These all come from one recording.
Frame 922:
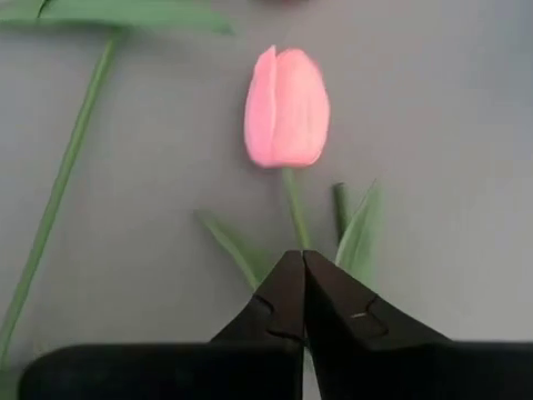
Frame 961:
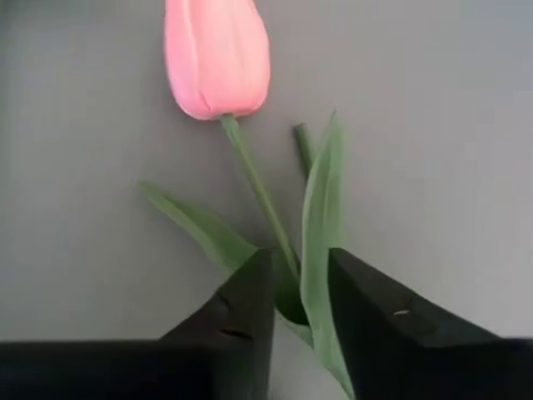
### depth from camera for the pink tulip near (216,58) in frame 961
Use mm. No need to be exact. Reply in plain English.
In camera coordinates, the pink tulip near (216,58) in frame 961 has a depth of 110 mm.

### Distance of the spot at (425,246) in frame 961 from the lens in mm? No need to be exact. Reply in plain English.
The distance between the camera and the spot at (425,246) in frame 961 comes out to 144 mm.

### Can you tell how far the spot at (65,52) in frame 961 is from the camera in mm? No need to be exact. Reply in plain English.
Relative to the camera, the spot at (65,52) in frame 961 sits at a depth of 126 mm.

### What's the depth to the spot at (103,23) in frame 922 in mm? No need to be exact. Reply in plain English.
Relative to the camera, the spot at (103,23) in frame 922 sits at a depth of 149 mm.

